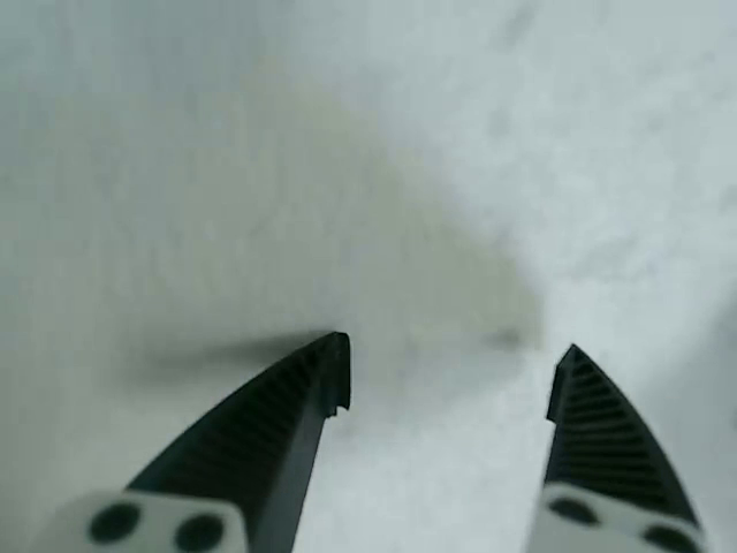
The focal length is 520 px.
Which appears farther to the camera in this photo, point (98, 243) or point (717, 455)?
point (717, 455)

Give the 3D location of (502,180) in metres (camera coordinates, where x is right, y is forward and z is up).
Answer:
(0.033, 0.123, 0.021)

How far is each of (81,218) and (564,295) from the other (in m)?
0.112

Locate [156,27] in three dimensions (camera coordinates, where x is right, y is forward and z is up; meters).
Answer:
(-0.042, 0.108, 0.050)

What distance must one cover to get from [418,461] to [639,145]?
0.307 feet

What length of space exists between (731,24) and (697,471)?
0.115 metres

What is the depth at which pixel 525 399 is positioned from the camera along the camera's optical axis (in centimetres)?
13.1

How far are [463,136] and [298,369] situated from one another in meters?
0.064

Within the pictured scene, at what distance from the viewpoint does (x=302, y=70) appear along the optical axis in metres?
0.113

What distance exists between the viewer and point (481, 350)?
5.04 inches

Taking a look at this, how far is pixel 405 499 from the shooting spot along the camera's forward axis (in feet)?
0.428

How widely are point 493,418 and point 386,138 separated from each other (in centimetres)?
7.3

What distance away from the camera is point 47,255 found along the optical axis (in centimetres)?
11.1

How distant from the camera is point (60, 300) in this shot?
0.113 metres

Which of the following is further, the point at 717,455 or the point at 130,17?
the point at 717,455

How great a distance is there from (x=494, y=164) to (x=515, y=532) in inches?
3.69

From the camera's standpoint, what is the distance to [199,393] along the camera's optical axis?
12.0 cm

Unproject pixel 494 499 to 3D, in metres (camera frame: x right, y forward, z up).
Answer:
(0.034, 0.134, -0.058)

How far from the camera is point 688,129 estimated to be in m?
0.127

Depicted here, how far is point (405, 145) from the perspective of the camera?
0.118 m
